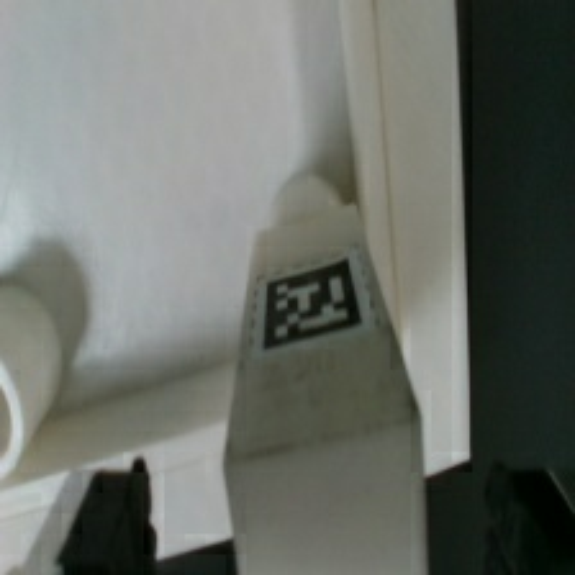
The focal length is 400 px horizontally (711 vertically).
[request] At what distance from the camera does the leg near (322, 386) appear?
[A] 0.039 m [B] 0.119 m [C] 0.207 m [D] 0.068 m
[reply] D
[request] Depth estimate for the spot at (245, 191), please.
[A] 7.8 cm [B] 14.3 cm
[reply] B
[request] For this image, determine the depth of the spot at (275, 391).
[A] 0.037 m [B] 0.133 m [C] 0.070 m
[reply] C
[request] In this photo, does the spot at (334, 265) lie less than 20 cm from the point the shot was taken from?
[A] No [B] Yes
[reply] B
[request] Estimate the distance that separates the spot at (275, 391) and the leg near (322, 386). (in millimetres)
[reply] 8 mm.
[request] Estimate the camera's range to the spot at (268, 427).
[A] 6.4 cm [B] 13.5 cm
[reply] A
